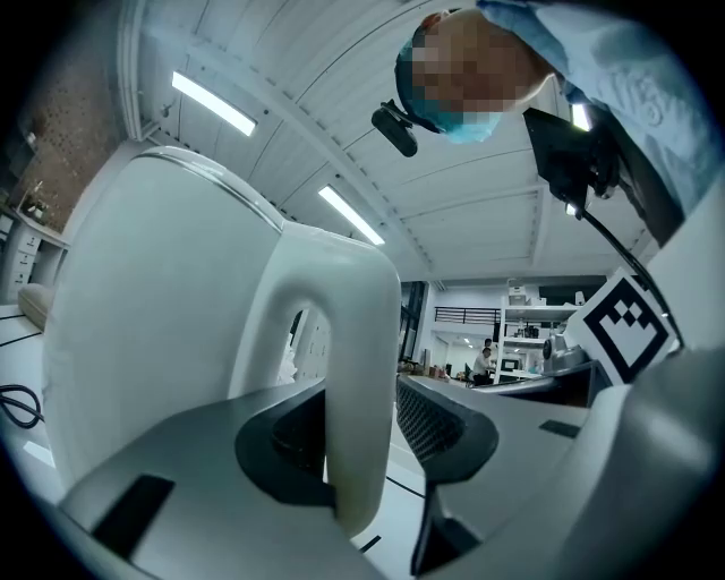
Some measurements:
Quick one: the surface at (502, 210) or the surface at (402, 216), which is farther out from the camera? -> My answer is the surface at (402, 216).
Quick one: the surface at (472, 316) or the surface at (337, 192), which is farther out from the camera? -> My answer is the surface at (472, 316).
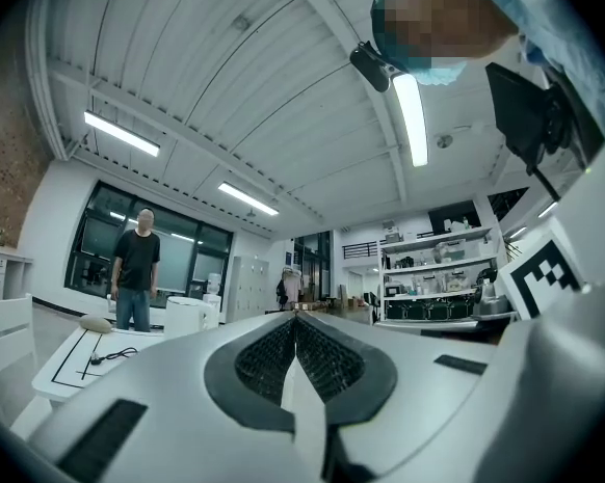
Quick one: the kettle located at (188, 315) or the surface at (265, 182), which is farther out from the camera? -> My answer is the surface at (265, 182).
Quick one: the surface at (400, 131) or the surface at (230, 314), which is farther out from the camera? -> My answer is the surface at (230, 314).
